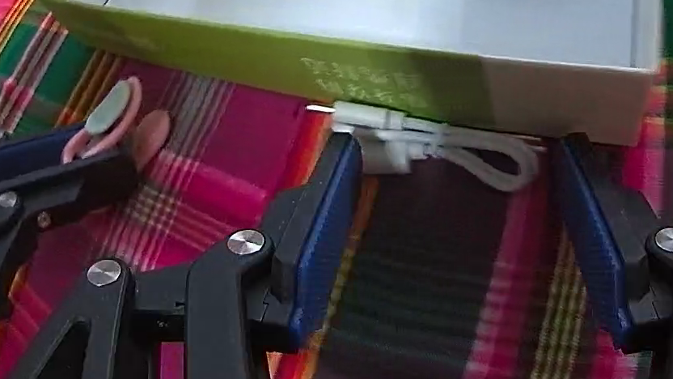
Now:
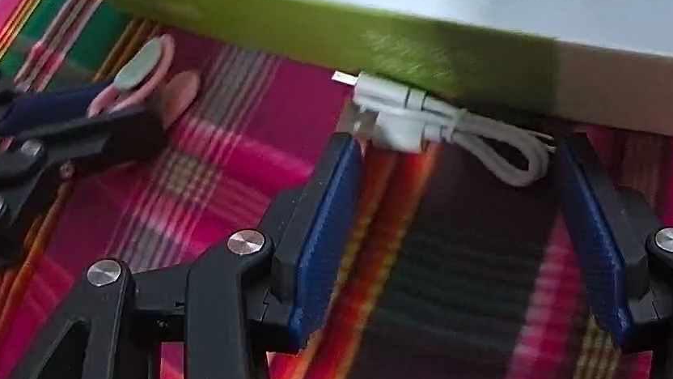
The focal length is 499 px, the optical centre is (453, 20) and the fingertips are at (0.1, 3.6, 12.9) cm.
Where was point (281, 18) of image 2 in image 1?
[231, 46]
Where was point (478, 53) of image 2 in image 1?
[415, 72]
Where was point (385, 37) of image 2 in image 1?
[323, 62]
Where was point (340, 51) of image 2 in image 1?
[287, 76]
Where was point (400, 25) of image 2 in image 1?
[334, 51]
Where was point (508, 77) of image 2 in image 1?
[447, 95]
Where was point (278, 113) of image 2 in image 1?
[235, 141]
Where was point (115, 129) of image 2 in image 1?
[88, 176]
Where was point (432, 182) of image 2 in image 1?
[379, 203]
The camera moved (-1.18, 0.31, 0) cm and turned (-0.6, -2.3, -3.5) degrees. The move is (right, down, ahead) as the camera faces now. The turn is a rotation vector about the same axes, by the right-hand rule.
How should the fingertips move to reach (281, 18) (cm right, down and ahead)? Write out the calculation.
Match in image 1: (231, 46)
Lens distortion: too large to triangulate
Estimated depth ~ 13.8 cm
Right of the camera ~ -5.0 cm
Down from the camera ~ -0.1 cm
From the fingertips = (right, down, depth) - fingertips = (-5.0, -0.1, 13.8) - (0.1, 3.6, 12.9) = (-5.1, -3.7, 0.9) cm
Between the fingers? no
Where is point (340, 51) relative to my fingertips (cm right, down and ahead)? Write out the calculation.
Match in image 1: (287, 76)
Lens distortion: too large to triangulate
Estimated depth ~ 14.1 cm
Right of the camera = (x - centre x) * depth / focal length = (340 - 453) * 14.1 / 499 = -3.2 cm
Down from the camera = (y - centre y) * depth / focal length = (51 - 20) * 14.1 / 499 = 0.9 cm
From the fingertips = (right, down, depth) - fingertips = (-3.2, 0.9, 14.1) - (0.1, 3.6, 12.9) = (-3.3, -2.7, 1.2) cm
Between the fingers? no
